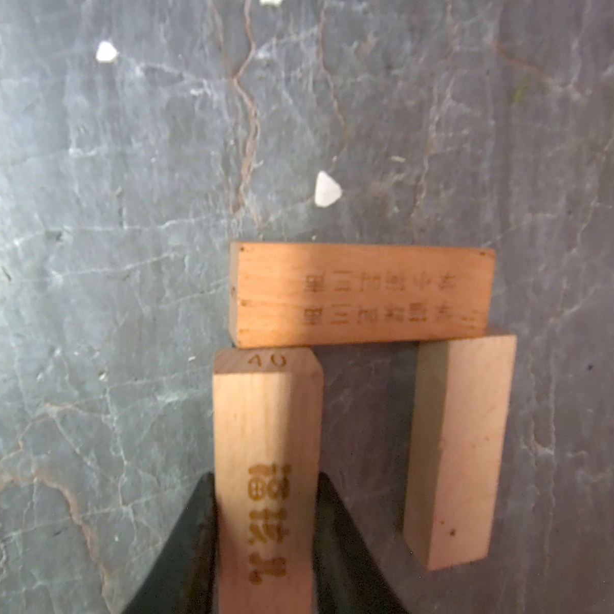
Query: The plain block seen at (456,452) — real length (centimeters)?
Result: 7.4 cm
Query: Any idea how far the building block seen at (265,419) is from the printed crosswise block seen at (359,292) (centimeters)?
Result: 4.0 cm
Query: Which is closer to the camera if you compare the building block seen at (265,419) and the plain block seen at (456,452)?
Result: The building block
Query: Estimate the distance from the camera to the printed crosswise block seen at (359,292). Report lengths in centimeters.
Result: 9.3 cm
